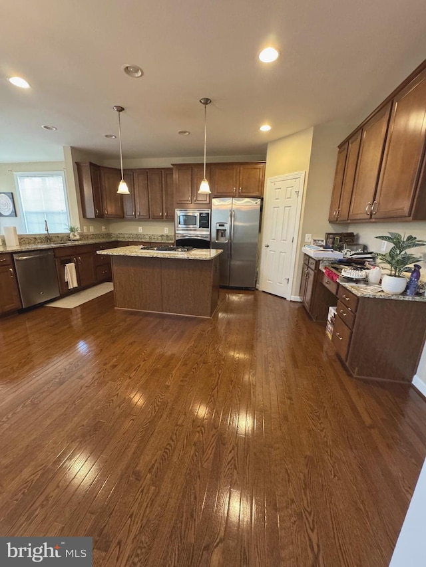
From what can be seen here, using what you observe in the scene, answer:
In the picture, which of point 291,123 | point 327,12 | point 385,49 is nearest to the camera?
point 327,12

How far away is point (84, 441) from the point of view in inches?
55.3

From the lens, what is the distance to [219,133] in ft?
12.3

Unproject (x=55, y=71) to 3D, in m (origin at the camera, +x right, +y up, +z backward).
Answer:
(-1.57, 2.11, -2.24)

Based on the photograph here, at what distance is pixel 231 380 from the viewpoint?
78.5 inches

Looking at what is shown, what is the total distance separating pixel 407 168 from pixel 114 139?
4573 millimetres

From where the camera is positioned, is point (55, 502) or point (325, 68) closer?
point (55, 502)

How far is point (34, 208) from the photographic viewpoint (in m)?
6.09

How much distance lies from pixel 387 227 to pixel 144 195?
4.77 m

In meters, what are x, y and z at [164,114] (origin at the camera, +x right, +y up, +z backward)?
(-0.67, 2.34, -3.12)

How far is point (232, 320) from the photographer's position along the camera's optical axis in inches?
126

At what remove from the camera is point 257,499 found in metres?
1.13

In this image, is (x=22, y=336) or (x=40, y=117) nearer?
(x=22, y=336)

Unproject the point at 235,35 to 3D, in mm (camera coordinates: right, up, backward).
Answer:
(175, 1947, -1766)

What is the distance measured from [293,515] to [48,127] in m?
5.44

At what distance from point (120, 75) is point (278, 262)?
3402mm

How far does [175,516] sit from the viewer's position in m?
1.05

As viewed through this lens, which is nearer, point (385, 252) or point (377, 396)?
point (377, 396)

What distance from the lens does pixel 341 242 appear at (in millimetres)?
3320

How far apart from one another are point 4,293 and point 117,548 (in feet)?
11.2

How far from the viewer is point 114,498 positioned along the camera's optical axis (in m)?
1.12

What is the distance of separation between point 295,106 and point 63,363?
3.95 metres

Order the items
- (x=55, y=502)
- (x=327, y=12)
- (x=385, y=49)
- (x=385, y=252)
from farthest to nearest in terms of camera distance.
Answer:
(x=385, y=252) → (x=385, y=49) → (x=327, y=12) → (x=55, y=502)
